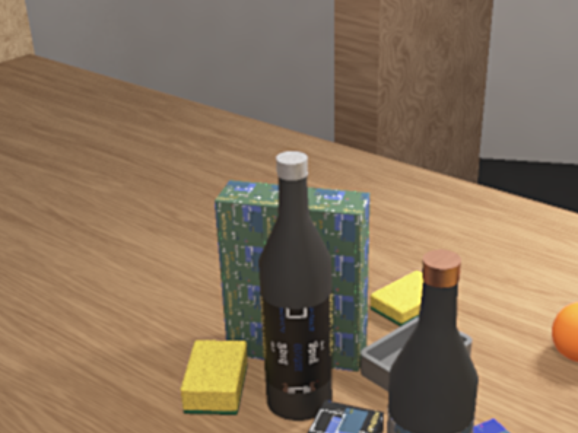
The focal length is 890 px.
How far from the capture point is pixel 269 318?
926 mm

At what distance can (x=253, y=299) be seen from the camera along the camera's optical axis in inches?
40.90

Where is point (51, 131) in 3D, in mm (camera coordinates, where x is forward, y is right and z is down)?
(1751, -455, -161)

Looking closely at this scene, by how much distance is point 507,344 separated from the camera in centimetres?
108.9

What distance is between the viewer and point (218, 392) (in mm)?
973

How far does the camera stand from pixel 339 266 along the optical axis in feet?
3.240

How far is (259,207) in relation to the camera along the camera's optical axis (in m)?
0.980

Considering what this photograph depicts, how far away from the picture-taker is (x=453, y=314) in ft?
2.296

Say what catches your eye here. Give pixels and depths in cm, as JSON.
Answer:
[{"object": "sponge", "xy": [215, 378], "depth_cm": 99.0}, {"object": "bottle", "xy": [431, 420], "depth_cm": 71.8}]

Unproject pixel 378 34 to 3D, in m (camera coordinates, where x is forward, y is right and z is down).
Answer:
(1.903, 0.190, -0.382)

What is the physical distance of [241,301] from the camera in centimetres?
104.4
